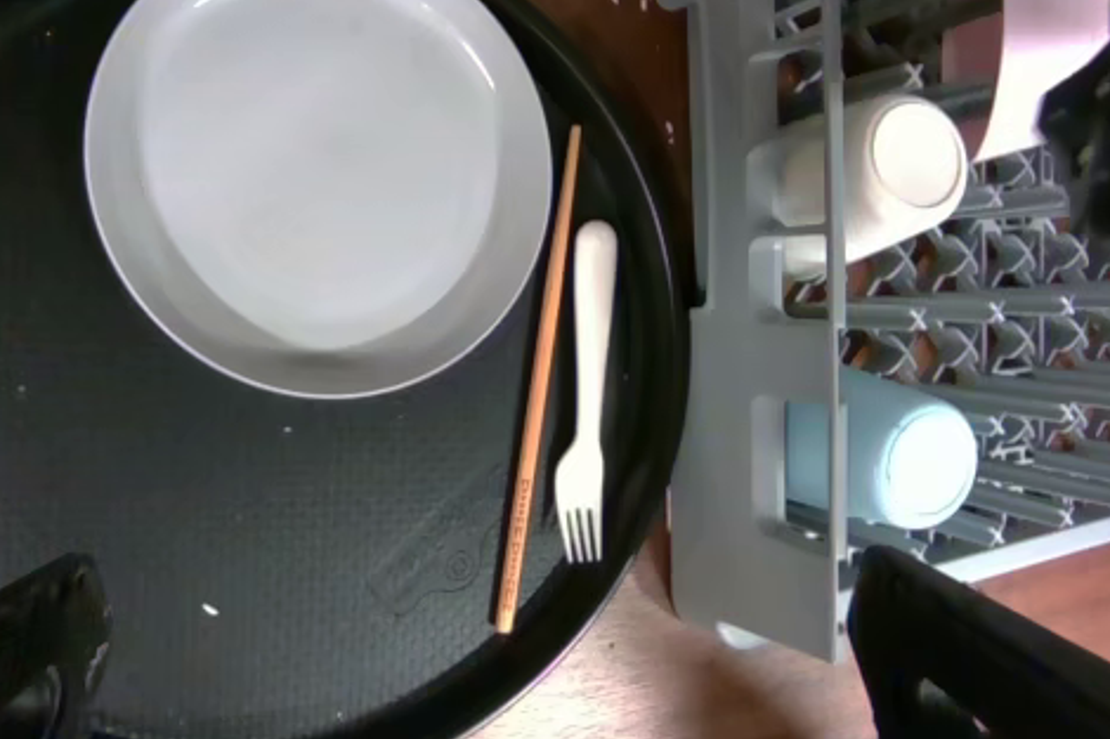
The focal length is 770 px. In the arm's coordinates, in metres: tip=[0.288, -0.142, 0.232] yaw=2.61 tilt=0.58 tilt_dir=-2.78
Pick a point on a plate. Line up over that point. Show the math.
Plate: at (320, 157)
Going straight down, the gripper lands at: (261, 392)
Error right in the image ≈ 0.022 m
Error up in the image ≈ 0.098 m
Image right, in the arm's axes = (cos(yaw), sin(yaw)) = (cos(2.61), sin(2.61)) = (-0.862, 0.507)
Image up, in the arm's axes = (-sin(yaw), cos(yaw)) = (-0.507, -0.862)
Move = error right × image right + error up × image up = 0.022 × (-0.862, 0.507) + 0.098 × (-0.507, -0.862) = (-0.069, -0.073) m
Target = tip + move = (0.288, -0.142) + (-0.069, -0.073) = (0.219, -0.215) m
Length of the move = √((-0.069)² + (-0.073)²) = 0.100 m
Lined up to begin with (within 0.02 m)? 0.100 ≥ 0.02, so no
